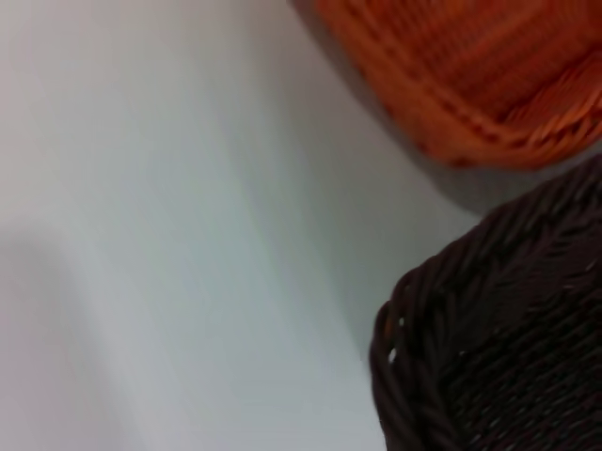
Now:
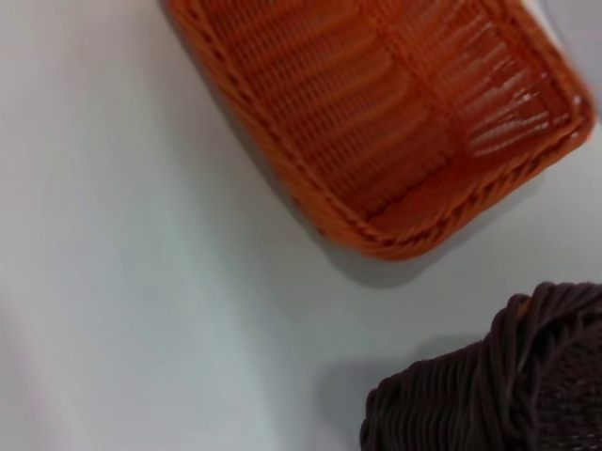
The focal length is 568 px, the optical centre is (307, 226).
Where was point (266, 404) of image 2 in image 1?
[364, 360]
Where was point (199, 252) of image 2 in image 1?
[276, 181]
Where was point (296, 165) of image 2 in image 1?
[385, 50]
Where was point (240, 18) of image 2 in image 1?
out of view
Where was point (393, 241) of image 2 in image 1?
[526, 140]
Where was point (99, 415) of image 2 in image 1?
[169, 372]
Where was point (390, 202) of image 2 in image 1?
[515, 106]
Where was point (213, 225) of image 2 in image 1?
[290, 148]
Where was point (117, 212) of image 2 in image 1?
[178, 139]
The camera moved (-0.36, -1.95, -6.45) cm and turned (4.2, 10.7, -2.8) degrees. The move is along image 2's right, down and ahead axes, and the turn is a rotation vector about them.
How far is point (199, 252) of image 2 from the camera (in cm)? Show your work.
In image 1: (276, 181)
Lens distortion: small
Without the rotation = (276, 181) rotated by (-4.2, -10.7, 2.8) degrees = (169, 218)
Shift in y = 218 - 252 = -34 px
Pixels from centre = 218 - 226 = -8 px
Depth = (focal length * move down - pixels from centre * move ahead) / shift = (568 * (-1.95) - (-8) * (-6.45)) / (-34) = (-1107.6 - 51.6) / (-34) = -1159.2 / (-34) = 34.1 cm
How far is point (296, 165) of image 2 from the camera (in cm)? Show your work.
In image 1: (385, 50)
Lens distortion: small
Without the rotation = (385, 50) rotated by (-4.2, -10.7, 2.8) degrees = (285, 97)
Shift in y = 97 - 165 = -68 px
Pixels from centre = 97 - 226 = -129 px
Depth = (focal length * move down - pixels from centre * move ahead) / shift = (568 * (-1.95) - (-129) * (-6.45)) / (-68) = (-1107.6 - 832.05) / (-68) = -1939.65 / (-68) = 28.5 cm
